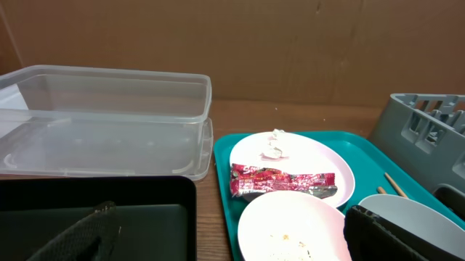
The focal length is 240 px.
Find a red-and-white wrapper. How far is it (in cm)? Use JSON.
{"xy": [254, 180], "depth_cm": 29.3}
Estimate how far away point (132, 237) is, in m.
0.257
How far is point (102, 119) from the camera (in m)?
0.285
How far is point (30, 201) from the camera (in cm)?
27.2
